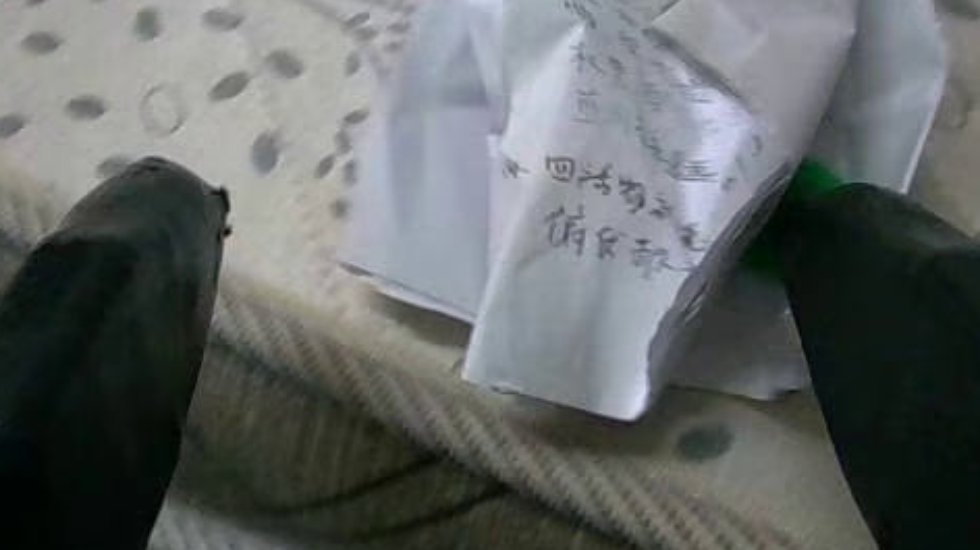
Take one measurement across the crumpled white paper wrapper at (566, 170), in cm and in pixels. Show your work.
Physical size ≈ 8.1 cm
Opposite edges: (356, 196), (928, 128)
Size in the image = √((928 − 356)² + (196 − 128)²) = 576 px
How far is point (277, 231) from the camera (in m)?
0.148
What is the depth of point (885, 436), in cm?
7.9
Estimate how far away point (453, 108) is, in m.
0.129
